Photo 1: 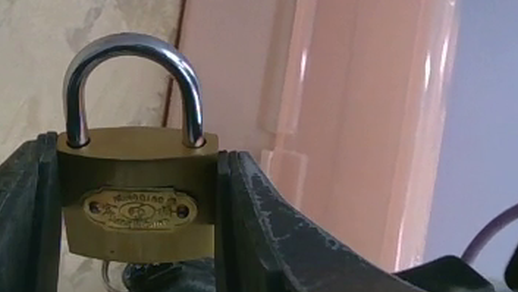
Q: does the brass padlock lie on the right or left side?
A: Left
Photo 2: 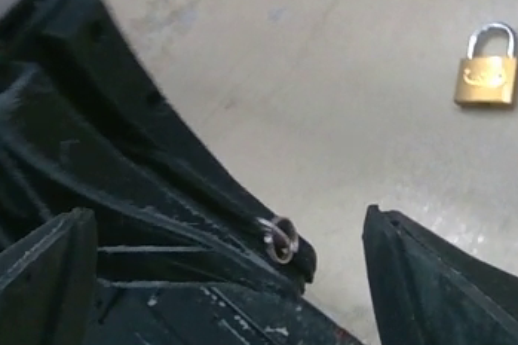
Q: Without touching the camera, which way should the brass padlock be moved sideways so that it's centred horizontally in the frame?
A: Left
